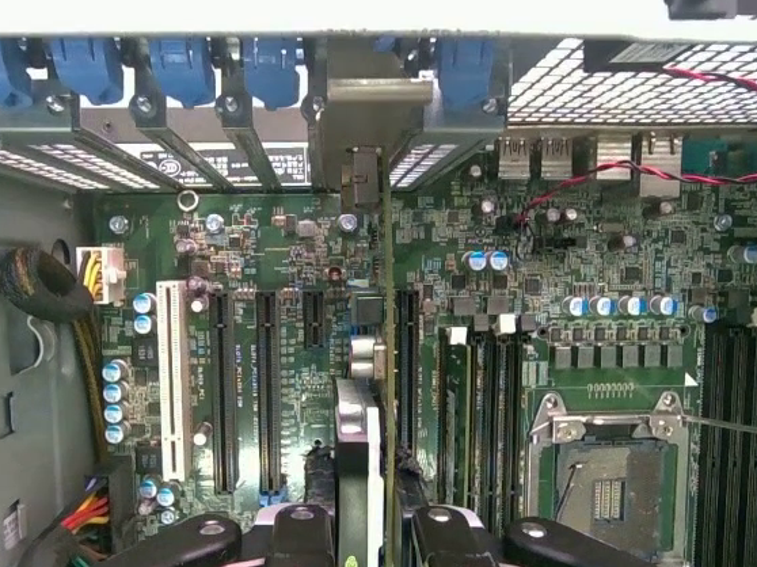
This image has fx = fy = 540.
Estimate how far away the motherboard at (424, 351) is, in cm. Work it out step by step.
Actual size ~ 27.5 cm
Opposite edges: (104, 328), (706, 373)
Apparent size = sqrt((706 - 104)**2 + (373 - 328)**2) = 604 px
Depth = focal length * actual size / apparent size = 540 * 27.5 / 604 = 24.6 cm
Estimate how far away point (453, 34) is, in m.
0.09
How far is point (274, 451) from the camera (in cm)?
24.1
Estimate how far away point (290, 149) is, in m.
0.16
